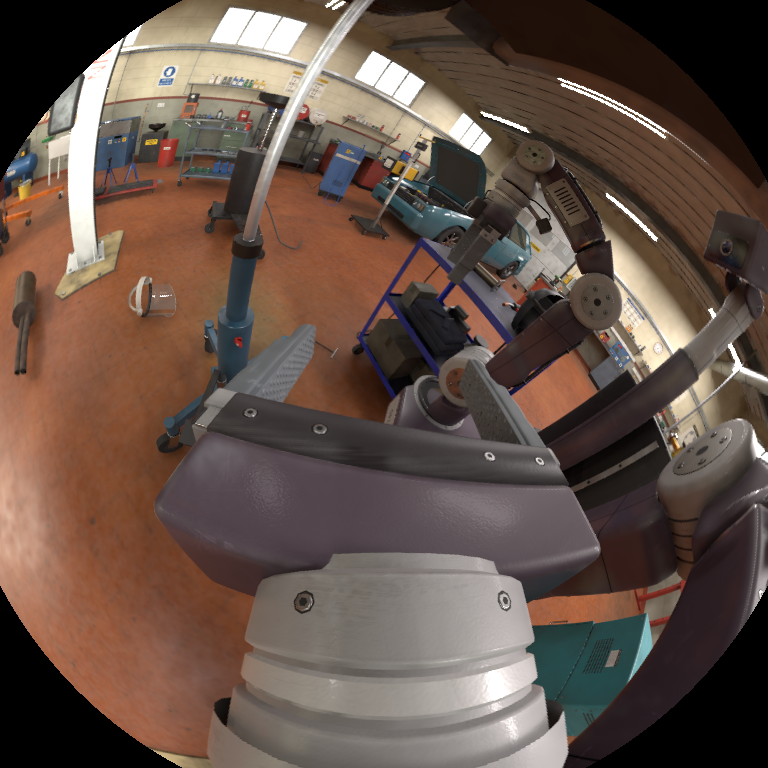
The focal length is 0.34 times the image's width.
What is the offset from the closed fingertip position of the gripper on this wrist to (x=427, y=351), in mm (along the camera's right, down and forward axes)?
(199, -133, 1025)

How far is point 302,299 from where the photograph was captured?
1752 mm

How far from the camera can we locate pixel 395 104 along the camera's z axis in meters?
3.597

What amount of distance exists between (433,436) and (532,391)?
320.3 centimetres

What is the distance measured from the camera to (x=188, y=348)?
1.111m

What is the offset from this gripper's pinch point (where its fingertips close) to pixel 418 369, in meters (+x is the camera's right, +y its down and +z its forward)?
(0.202, -0.067, 1.370)

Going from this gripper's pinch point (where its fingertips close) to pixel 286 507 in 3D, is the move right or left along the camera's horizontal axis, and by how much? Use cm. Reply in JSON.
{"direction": "left", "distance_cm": 2.4}

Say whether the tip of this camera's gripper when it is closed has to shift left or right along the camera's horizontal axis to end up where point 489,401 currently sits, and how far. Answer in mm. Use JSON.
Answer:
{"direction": "right", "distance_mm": 54}

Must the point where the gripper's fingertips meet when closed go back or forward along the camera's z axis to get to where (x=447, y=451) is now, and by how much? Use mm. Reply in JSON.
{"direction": "back", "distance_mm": 113}

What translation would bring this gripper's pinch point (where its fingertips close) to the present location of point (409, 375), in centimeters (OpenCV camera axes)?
(15.4, -3.3, 143.7)

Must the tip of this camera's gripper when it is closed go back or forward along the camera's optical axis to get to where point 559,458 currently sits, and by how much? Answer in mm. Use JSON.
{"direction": "forward", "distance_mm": 141}

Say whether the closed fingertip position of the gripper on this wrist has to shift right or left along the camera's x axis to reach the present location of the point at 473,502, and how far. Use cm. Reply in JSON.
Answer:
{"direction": "right", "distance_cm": 1.6}

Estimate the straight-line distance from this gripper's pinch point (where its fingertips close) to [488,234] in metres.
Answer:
0.302

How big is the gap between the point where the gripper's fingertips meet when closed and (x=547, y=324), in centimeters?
32.0

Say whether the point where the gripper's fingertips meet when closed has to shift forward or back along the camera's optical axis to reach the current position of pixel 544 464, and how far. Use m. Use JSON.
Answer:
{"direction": "back", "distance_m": 0.111}

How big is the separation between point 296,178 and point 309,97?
7.070 ft

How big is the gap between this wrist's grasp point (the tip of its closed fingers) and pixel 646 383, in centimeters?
34.5

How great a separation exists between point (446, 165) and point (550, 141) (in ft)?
10.946

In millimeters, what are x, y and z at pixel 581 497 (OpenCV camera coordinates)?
(311, 179, 302)

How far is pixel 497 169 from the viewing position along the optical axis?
20.632ft
